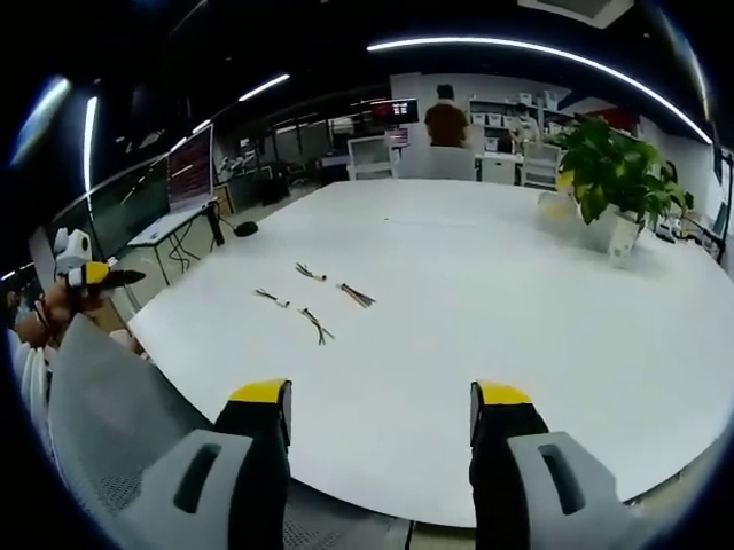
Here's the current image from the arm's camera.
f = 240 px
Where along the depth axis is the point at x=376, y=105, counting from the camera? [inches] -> I'd say 107.8in.
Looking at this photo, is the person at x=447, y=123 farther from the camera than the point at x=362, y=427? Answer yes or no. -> yes
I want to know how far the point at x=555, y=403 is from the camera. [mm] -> Looks like 173mm.
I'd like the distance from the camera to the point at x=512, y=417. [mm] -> Approximately 69mm.
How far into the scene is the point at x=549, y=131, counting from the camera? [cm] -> Roughly 340.7cm.
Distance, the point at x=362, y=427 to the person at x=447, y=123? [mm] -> Close to 2613mm.
